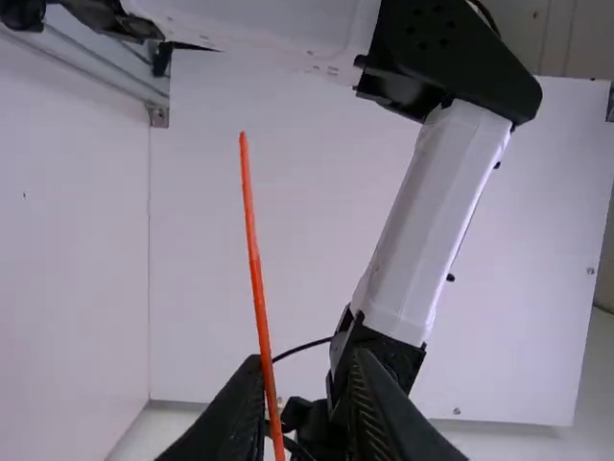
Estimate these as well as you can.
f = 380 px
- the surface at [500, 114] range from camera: 261 millimeters
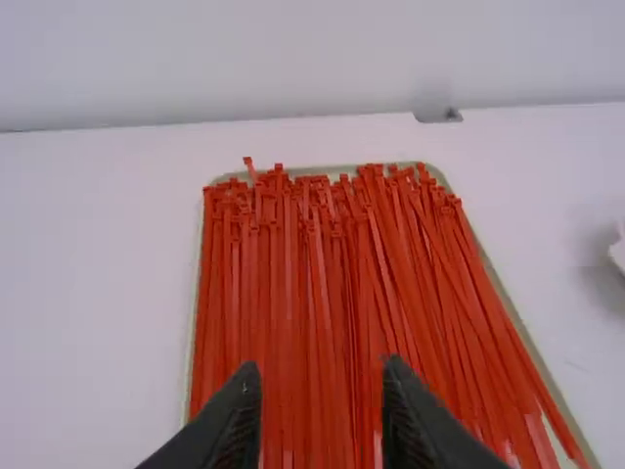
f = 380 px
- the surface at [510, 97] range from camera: 565 millimeters
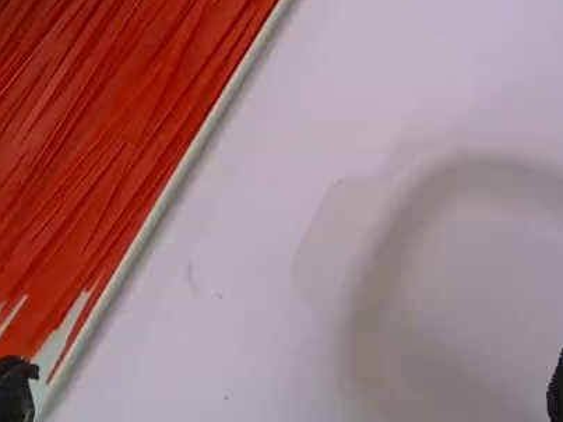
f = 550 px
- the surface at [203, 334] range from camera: 281 millimeters
